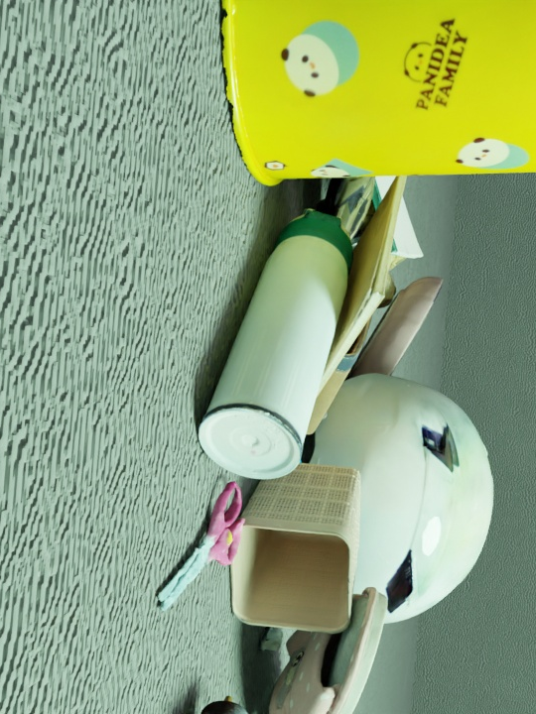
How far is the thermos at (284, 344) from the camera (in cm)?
64.7
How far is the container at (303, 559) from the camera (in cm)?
71.4
